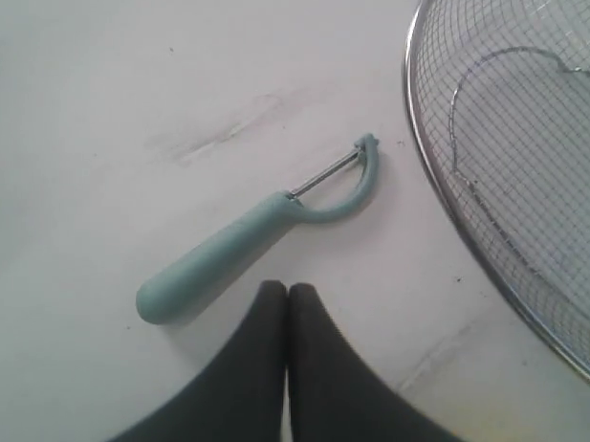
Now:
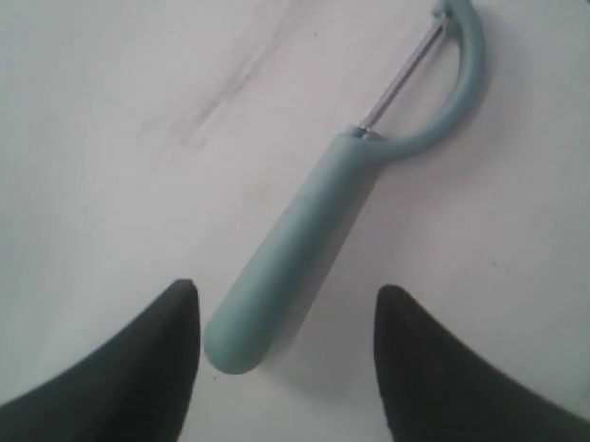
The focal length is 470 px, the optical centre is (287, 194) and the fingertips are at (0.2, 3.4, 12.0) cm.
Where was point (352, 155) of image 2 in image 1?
[281, 207]
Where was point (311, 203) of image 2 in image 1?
[246, 226]
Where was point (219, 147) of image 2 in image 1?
[197, 171]
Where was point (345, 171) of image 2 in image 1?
[273, 215]
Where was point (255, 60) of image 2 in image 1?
[242, 127]
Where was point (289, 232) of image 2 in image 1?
[225, 239]
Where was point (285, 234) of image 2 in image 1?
[223, 239]
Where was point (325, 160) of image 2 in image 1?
[263, 204]
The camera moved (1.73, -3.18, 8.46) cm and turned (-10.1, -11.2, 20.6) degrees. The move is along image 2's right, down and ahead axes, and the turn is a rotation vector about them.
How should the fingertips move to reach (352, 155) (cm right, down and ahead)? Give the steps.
In image 1: (281, 207)
Lens distortion: small
Corrected for the turn = (281, 207) rotated by (10.1, 11.2, -20.6) degrees = (363, 109)
Disparity in y = 109 − 155 = -46 px
Pixels from centre = 109 − 194 = -85 px
Depth = (focal length × move down − pixels from centre × move ahead) ÷ disparity = (470 × (-3.18) − (-85) × 8.46) ÷ (-46) = (-1494.6 − (-719.1)) ÷ (-46) = -775.5 ÷ (-46) = 16.9 cm
Right of the camera = (x − centre x) × depth ÷ focal length = (352 − 287) × 16.9 ÷ 470 = 2.3 cm
Down from the camera = (y − centre y) × depth ÷ focal length = (155 − 194) × 16.9 ÷ 470 = -1.4 cm
From the fingertips = (right, down, depth) − fingertips = (2.3, -1.4, 16.9) − (0.2, 3.4, 12.0) = (2.1, -4.8, 4.9) cm
Between the fingers? no
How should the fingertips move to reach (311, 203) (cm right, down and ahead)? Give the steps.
In image 1: (246, 226)
Lens distortion: small
Corrected for the turn = (246, 226) rotated by (10.1, 11.2, -20.6) degrees = (336, 140)
Disparity in y = 140 − 203 = -63 px
Pixels from centre = 140 − 194 = -54 px
Depth = (focal length × move down − pixels from centre × move ahead) ÷ disparity = (470 × (-3.18) − (-54) × 8.46) ÷ (-63) = (-1494.6 − (-456.84)) ÷ (-63) = -1037.76 ÷ (-63) = 16.5 cm
Right of the camera = (x − centre x) × depth ÷ focal length = (311 − 287) × 16.5 ÷ 470 = 0.8 cm
Down from the camera = (y − centre y) × depth ÷ focal length = (203 − 194) × 16.5 ÷ 470 = 0.3 cm
From the fingertips = (right, down, depth) − fingertips = (0.8, 0.3, 16.5) − (0.2, 3.4, 12.0) = (0.6, -3.1, 4.5) cm
Between the fingers? no
